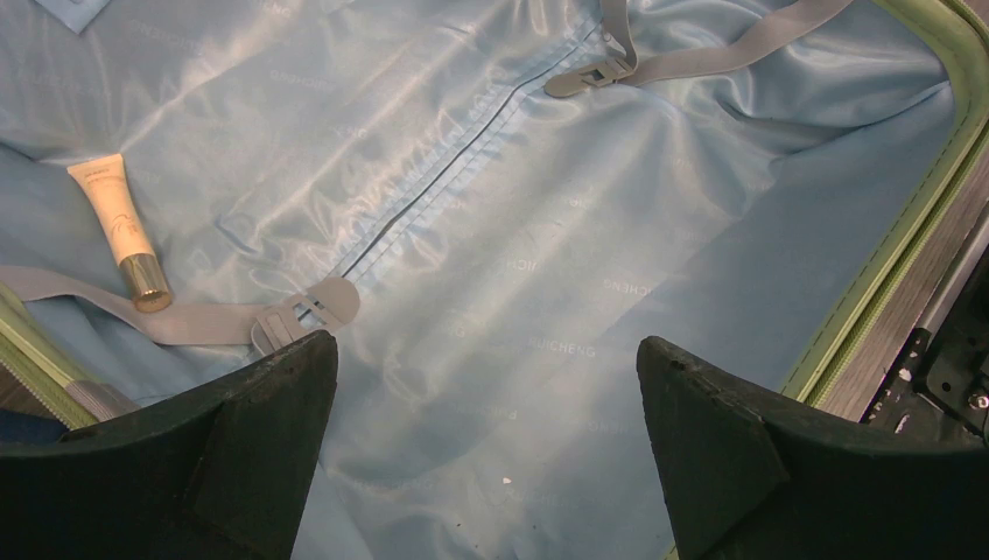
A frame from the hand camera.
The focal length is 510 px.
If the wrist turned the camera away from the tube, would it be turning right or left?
right
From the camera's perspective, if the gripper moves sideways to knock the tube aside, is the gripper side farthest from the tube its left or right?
right
